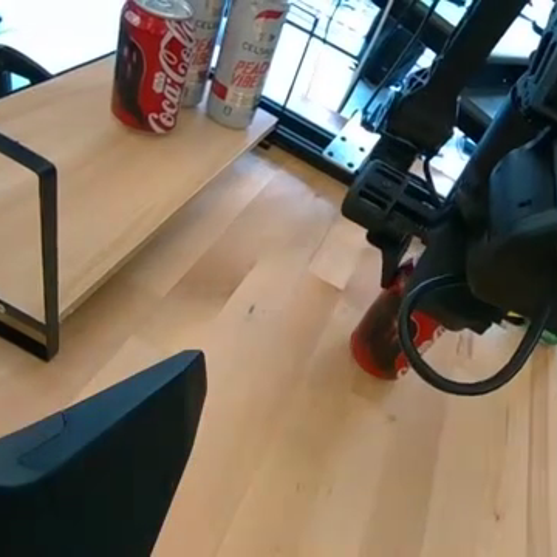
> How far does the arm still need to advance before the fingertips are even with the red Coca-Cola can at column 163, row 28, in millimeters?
roughly 391 mm
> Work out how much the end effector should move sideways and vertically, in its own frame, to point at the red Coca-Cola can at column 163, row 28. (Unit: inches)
6 in to the left, 5 in up
